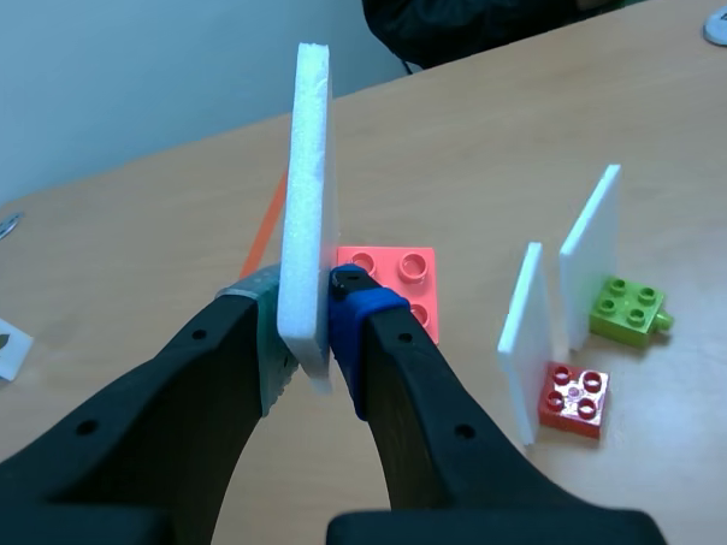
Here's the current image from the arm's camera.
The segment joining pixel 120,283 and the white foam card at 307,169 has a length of 0.577 meters.
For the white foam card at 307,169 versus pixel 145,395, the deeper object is the white foam card at 307,169.
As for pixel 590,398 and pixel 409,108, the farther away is pixel 409,108.
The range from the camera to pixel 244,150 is 0.685 meters.
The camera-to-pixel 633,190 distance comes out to 0.355 meters.
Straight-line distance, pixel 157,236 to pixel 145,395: 0.618 meters.
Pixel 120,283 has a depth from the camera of 0.591 meters.
